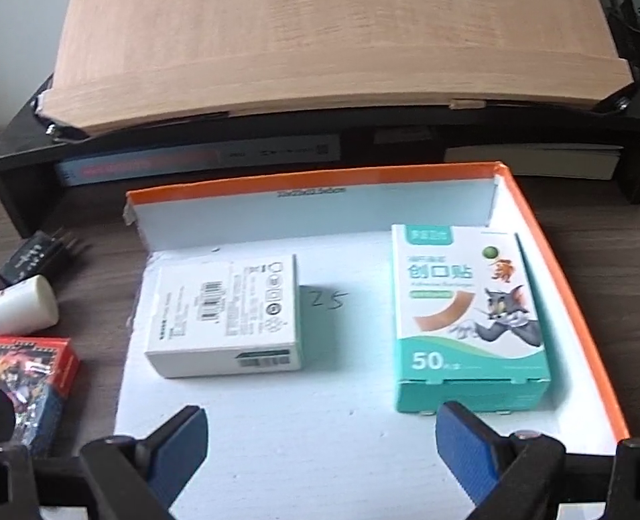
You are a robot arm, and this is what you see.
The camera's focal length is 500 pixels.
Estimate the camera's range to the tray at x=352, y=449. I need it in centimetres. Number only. 21.6
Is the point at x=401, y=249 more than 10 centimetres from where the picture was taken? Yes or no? Yes
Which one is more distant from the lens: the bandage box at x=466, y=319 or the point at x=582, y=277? point at x=582, y=277
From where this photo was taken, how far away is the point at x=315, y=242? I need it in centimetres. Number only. 31.0
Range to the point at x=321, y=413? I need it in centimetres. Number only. 23.0
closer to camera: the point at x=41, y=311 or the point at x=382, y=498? point at x=382, y=498
